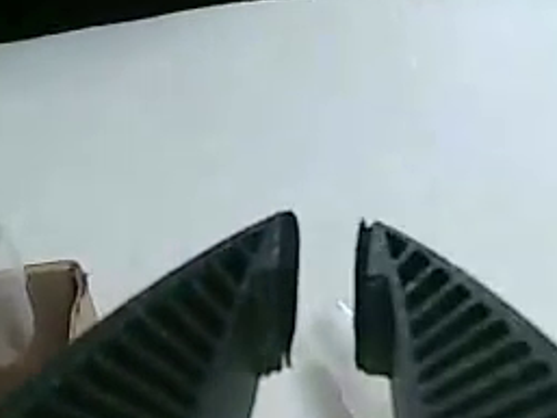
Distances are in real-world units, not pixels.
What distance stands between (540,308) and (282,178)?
11.3 centimetres

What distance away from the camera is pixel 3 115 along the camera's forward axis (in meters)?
0.446

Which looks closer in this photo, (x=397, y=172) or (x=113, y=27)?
(x=397, y=172)

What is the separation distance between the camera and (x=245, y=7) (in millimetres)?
497

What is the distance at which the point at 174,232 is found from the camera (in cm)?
36.0

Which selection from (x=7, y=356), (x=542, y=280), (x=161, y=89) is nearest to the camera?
(x=7, y=356)

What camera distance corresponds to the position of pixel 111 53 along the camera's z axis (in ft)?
1.573

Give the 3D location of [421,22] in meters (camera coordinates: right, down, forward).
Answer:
(0.068, -0.088, 0.455)

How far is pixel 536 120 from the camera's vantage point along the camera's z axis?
1.246 feet

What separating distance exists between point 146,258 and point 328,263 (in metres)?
0.065

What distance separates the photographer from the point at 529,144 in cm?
37.0

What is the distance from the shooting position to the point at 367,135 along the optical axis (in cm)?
38.8

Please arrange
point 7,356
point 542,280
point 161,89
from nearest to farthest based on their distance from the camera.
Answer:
point 7,356 < point 542,280 < point 161,89

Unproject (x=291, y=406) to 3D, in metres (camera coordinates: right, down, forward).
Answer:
(0.004, 0.054, 0.284)

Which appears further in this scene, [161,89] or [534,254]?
[161,89]

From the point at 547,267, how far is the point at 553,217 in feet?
0.079

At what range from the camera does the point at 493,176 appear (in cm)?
35.9

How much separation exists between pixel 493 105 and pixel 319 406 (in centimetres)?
16.4

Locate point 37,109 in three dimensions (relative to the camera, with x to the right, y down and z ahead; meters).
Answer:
(-0.108, -0.045, 0.447)

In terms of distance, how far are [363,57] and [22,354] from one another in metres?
0.245

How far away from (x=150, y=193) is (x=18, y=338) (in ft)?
0.504

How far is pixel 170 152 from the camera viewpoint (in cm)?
40.0

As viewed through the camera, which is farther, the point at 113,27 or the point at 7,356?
the point at 113,27
